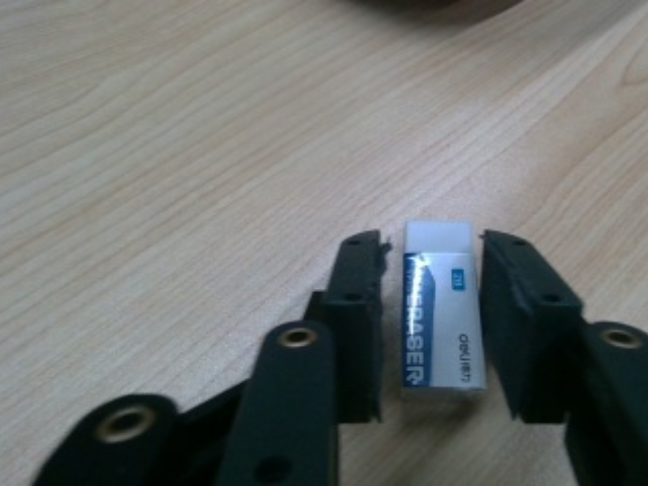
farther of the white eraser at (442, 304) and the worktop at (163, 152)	The worktop
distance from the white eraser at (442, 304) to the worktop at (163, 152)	4in
